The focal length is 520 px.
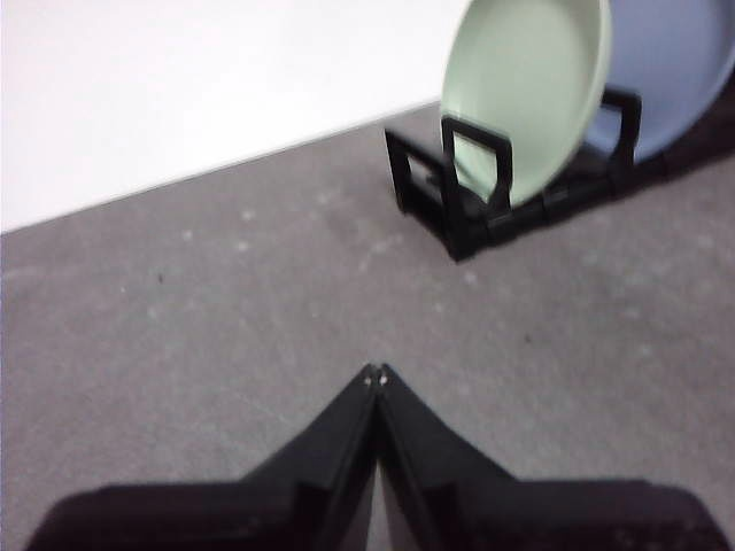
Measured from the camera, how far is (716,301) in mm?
306

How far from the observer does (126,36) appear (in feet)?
1.997

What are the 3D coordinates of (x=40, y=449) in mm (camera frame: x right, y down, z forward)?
(-200, 103, 311)

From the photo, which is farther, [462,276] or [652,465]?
[462,276]

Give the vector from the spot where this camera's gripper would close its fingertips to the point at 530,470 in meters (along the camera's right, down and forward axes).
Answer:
(0.070, 0.061, 0.105)

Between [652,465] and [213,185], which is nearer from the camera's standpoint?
[652,465]

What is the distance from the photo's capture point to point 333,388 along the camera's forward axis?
12.12 inches

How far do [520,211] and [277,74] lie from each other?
0.433 m

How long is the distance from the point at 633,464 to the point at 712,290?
0.466 ft

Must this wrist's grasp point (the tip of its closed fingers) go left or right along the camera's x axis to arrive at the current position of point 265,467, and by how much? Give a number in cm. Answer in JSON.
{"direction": "left", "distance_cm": 1.8}

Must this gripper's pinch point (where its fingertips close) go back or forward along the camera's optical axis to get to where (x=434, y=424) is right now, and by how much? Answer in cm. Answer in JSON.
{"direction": "back", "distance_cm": 3.5}

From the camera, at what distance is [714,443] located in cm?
23.1

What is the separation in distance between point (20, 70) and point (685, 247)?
2.245 feet

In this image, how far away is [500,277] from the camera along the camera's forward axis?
37.1cm

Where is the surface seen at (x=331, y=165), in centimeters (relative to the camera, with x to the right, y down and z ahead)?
(-5.5, -13.4, 63.3)

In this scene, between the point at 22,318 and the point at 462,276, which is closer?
the point at 462,276

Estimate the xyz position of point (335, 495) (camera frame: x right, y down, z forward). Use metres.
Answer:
(-0.006, 0.032, 0.077)

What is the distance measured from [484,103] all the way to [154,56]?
41.2 centimetres

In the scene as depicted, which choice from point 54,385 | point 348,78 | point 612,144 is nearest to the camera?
point 54,385

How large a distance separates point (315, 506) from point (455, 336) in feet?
0.879

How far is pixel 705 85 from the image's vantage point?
385 millimetres

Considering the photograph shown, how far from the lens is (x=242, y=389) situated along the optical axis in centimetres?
32.3

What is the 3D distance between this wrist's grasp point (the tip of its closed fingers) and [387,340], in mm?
204

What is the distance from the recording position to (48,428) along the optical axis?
1.070 ft

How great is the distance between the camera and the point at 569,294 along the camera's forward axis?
1.111 ft

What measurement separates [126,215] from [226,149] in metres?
0.162

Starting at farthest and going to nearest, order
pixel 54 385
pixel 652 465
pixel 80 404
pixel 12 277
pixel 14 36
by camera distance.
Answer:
pixel 14 36, pixel 12 277, pixel 54 385, pixel 80 404, pixel 652 465
